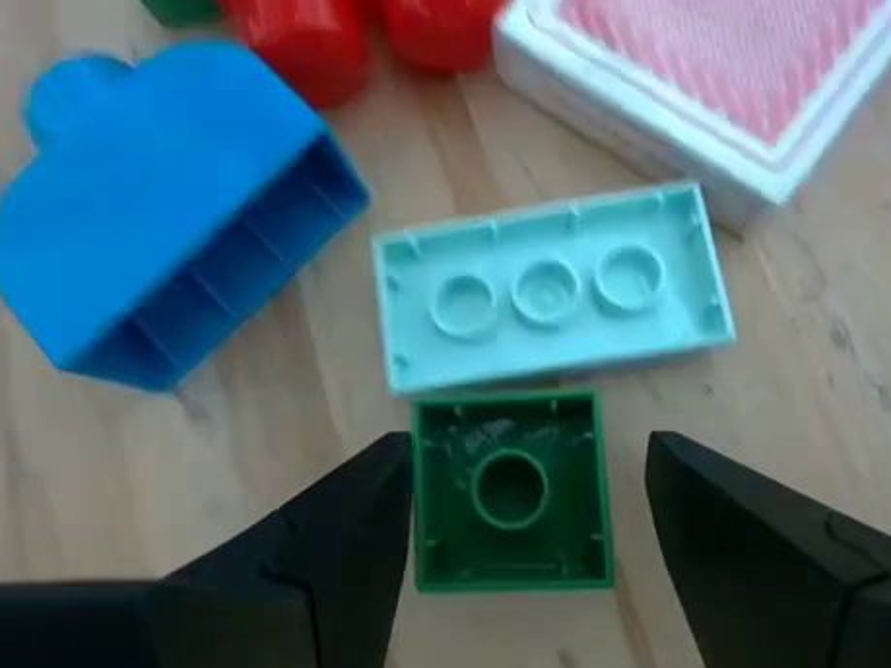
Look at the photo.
### Relative to the red-backed card deck, is steering to the right a move away from or toward it?
toward

### To have a horizontal scan of the image reach the blue block near (164, 210) before the red-backed card deck, should it begin at the left or right edge?
left

### From the camera's angle, does the blue block near (164, 210) head right if it's pushed away from the small green square plastic block near (507, 511)?
no

